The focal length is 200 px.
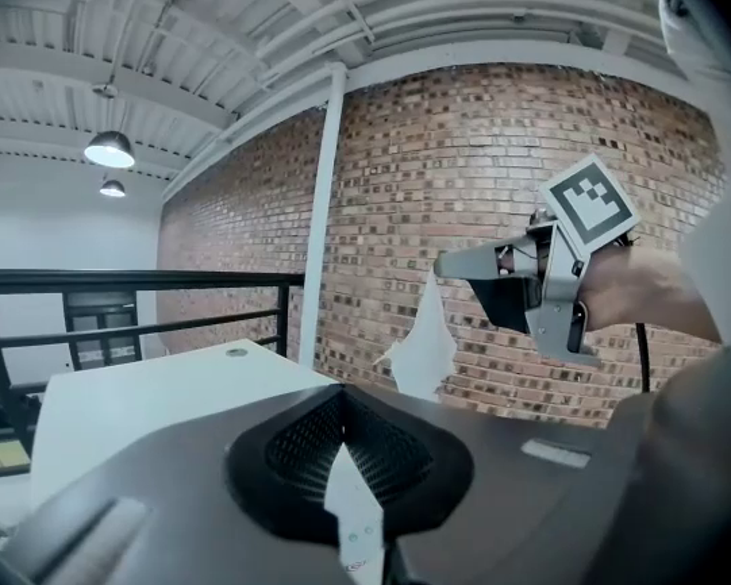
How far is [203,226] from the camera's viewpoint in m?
2.151

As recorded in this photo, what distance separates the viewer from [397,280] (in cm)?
107.9

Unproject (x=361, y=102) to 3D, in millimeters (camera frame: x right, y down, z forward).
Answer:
(8, -1319, 1101)

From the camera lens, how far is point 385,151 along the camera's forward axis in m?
1.062

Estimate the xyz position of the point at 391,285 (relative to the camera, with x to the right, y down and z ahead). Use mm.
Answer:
(138, -36, 1096)

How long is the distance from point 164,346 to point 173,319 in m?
1.648

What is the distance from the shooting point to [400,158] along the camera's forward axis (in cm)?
103.0

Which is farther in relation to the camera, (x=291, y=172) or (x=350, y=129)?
(x=291, y=172)

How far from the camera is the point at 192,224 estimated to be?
2.364 meters

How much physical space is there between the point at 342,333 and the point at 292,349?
479mm

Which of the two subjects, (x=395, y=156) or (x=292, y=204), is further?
(x=292, y=204)

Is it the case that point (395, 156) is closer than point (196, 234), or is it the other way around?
point (395, 156)

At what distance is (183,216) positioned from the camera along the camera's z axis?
261.8cm

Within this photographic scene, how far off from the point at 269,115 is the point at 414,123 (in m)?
1.557

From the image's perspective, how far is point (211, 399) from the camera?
12.42 inches

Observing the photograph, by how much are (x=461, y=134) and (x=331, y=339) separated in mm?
1407

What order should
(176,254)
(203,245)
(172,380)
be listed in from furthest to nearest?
(176,254)
(203,245)
(172,380)

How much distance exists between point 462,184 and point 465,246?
0.315 meters

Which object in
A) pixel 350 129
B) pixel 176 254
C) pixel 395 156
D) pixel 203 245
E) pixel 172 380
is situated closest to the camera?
pixel 172 380

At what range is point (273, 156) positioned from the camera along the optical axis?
4.901ft

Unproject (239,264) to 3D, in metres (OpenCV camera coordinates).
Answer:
(-1.194, -0.270, 1.719)

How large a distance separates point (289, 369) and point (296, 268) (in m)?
1.010

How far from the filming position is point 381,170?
1082mm
